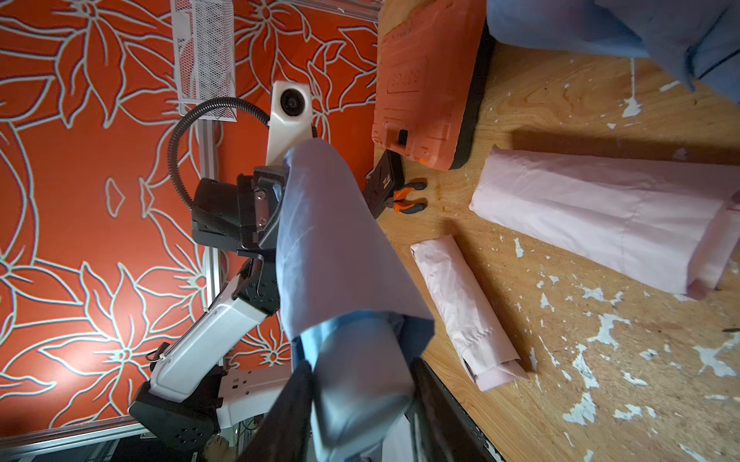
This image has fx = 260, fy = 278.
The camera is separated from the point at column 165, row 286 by 655 millimetres.
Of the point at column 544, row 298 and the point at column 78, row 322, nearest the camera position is the point at column 544, row 298.
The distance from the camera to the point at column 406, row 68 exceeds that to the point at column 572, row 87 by 177 millimetres.
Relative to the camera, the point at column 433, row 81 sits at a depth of 334 millimetres.
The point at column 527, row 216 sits 220 millimetres from the camera.
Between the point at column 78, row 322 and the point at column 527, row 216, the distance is 929 millimetres.
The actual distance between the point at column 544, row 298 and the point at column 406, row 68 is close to 348 millimetres.
